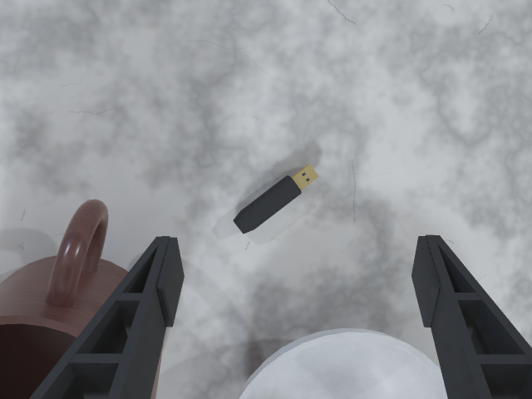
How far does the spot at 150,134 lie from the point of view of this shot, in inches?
10.4 inches
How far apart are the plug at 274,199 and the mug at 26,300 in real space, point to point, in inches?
4.8 inches
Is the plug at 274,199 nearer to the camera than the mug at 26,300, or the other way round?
the mug
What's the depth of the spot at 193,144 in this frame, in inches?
10.6 inches
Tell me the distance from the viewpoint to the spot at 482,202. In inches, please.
11.6 inches
